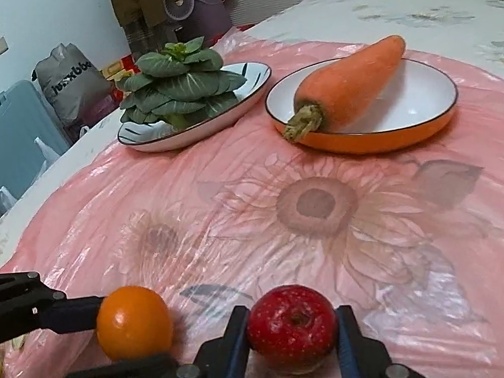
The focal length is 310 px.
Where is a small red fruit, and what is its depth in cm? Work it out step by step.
Location: (293, 321)
Edges: (264, 357), (323, 296)
Size in the image = √((323 − 264)² + (357 − 296)²) = 85 px
Real size ≈ 2.9 cm
Distance = focal length × real size / size in the image = 310 × 2.9 / 85 = 10.6 cm
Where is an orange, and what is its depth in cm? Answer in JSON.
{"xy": [132, 323], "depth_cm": 11.9}
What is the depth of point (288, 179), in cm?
20.4
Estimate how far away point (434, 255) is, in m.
0.14
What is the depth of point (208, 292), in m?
0.16
